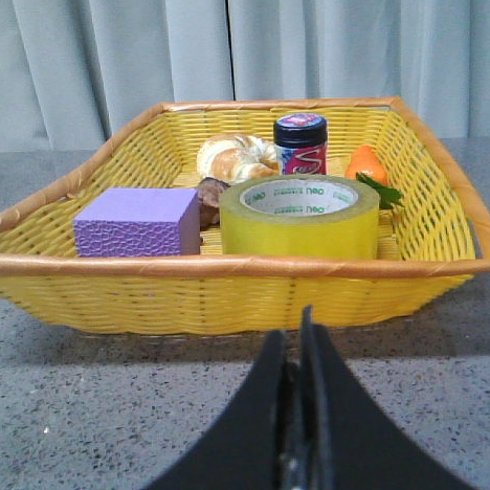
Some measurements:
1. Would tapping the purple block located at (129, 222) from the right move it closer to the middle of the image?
No
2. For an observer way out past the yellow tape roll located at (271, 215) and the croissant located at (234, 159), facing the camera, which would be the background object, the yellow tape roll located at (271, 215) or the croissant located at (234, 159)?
The yellow tape roll
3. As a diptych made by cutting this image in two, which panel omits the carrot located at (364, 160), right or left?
Left
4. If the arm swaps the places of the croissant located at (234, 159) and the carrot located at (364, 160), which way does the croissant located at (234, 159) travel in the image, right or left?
Right
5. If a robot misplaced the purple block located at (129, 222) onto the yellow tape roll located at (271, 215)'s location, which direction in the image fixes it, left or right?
Left
